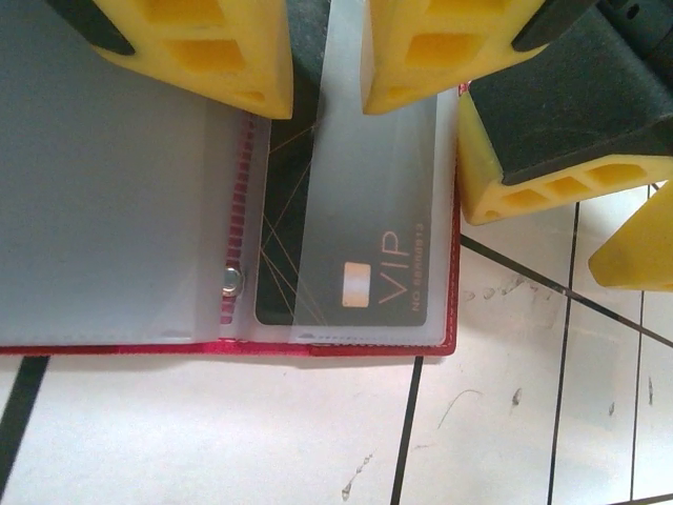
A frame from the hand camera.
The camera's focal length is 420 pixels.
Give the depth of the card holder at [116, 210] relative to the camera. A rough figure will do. Roughly 8 cm.
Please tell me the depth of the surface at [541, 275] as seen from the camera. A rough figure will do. The surface at [541, 275] sits about 18 cm away.
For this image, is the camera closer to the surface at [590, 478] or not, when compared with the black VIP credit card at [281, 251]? No
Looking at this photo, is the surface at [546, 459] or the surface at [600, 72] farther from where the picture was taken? The surface at [546, 459], I'd say.
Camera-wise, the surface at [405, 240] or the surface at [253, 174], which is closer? Going with the surface at [253, 174].
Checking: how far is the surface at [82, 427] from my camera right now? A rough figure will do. About 8 cm.
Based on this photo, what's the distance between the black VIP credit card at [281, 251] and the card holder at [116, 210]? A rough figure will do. I'd say 3 cm.
